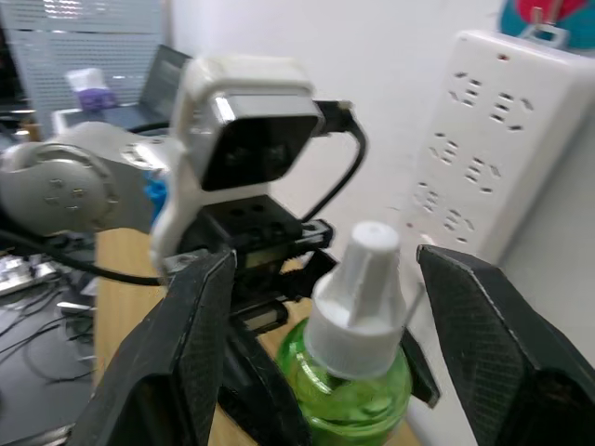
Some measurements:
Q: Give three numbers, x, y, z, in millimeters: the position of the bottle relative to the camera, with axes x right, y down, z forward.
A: (12, 39, 101)
